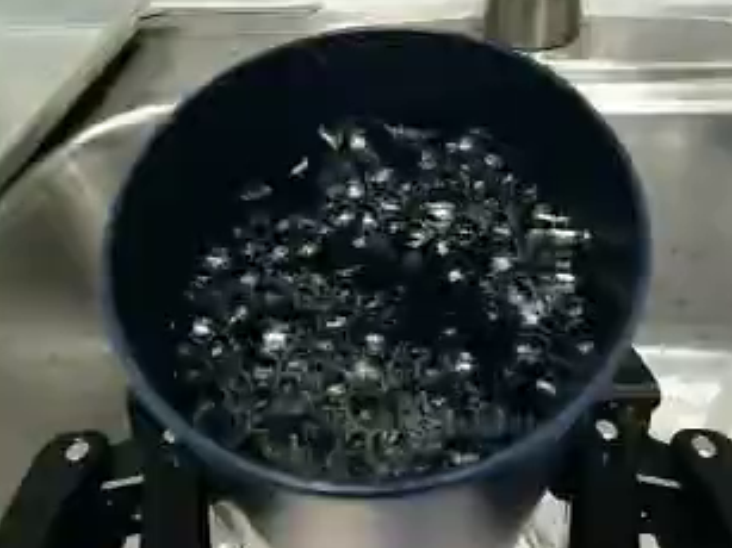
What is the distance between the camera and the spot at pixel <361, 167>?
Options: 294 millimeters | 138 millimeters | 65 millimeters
138 millimeters
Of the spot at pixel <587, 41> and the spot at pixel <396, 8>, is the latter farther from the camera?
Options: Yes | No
Yes
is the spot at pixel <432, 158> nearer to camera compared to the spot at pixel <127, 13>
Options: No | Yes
Yes
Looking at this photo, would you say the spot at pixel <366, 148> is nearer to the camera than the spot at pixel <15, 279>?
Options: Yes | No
Yes
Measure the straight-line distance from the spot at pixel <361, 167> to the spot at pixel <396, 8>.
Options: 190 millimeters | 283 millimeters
283 millimeters
